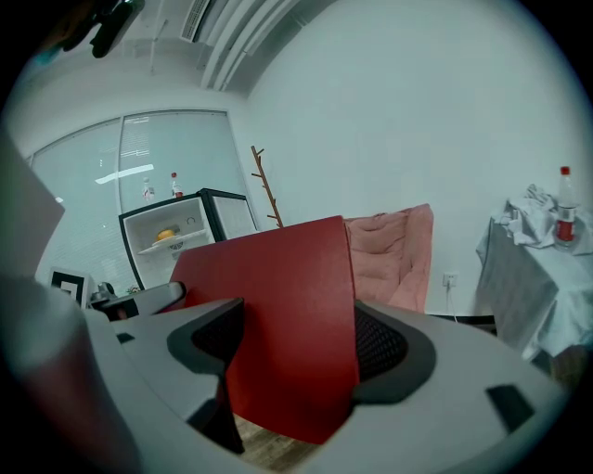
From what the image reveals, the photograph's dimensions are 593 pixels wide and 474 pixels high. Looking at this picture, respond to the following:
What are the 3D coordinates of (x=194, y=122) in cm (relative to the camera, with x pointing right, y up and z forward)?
(-99.0, 109.2, 92.8)

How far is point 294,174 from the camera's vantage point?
3.834ft

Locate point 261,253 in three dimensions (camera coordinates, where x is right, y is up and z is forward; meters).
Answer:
(-0.029, -0.014, 0.112)

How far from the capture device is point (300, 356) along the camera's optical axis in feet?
0.231

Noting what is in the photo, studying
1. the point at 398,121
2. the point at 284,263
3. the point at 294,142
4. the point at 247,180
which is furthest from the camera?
the point at 247,180

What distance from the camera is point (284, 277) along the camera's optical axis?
0.325 ft

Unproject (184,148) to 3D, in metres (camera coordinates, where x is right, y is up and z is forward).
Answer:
(-0.986, 0.763, 0.898)

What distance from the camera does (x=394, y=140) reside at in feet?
1.843

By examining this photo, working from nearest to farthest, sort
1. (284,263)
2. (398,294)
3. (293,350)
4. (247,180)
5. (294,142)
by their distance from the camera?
1. (293,350)
2. (284,263)
3. (398,294)
4. (294,142)
5. (247,180)

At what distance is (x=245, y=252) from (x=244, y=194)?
4.261ft

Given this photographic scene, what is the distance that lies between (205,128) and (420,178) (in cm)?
177.3

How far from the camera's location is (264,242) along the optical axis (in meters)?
0.115

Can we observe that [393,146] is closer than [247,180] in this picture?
Yes

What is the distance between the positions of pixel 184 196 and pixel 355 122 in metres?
1.027

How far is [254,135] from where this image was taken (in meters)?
1.323

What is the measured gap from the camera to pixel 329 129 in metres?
0.796

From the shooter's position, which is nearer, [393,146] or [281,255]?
[281,255]

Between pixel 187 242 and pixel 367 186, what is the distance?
1106 millimetres

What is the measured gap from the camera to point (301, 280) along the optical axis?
9.5 cm

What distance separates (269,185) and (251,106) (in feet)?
3.450

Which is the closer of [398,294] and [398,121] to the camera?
[398,294]

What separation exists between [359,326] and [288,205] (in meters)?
1.348

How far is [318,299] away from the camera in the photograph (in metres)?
0.085
